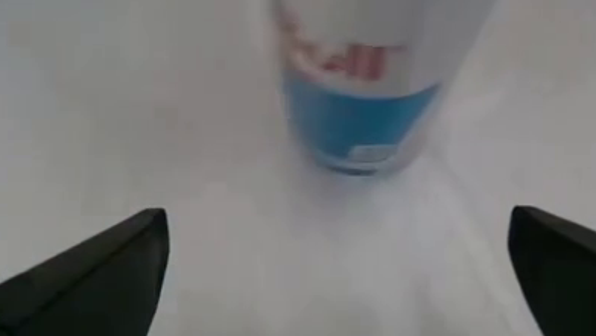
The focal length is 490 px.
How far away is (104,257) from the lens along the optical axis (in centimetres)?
7.8

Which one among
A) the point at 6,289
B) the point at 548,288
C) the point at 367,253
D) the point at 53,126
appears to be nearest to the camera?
the point at 6,289

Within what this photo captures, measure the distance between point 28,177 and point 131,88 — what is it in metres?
0.050

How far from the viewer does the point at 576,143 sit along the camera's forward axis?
17.6 centimetres

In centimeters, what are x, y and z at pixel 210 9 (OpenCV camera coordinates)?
(-3.6, -6.6, 20.3)

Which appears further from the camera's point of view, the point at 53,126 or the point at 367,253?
the point at 53,126

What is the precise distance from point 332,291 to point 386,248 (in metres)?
0.023

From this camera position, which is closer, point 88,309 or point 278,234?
point 88,309

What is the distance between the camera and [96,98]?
19.2 centimetres

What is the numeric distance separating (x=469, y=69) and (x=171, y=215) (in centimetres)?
12.4

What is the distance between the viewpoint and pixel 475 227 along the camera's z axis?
0.168m

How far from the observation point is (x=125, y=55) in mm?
198

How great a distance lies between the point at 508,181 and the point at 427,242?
3.7cm

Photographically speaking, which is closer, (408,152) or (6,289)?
(6,289)

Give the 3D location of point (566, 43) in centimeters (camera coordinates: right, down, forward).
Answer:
(10.5, -4.9, 18.9)

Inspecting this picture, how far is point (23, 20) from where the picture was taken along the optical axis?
0.675 feet

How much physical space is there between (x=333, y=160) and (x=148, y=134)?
0.073m

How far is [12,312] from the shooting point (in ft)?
0.204

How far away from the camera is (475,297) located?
0.161 metres

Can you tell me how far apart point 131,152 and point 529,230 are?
0.454 feet

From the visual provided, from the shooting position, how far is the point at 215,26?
0.200 m

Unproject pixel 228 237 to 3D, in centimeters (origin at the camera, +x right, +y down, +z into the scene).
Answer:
(-2.4, 2.4, 17.2)

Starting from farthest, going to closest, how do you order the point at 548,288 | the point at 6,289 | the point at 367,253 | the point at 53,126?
1. the point at 53,126
2. the point at 367,253
3. the point at 548,288
4. the point at 6,289
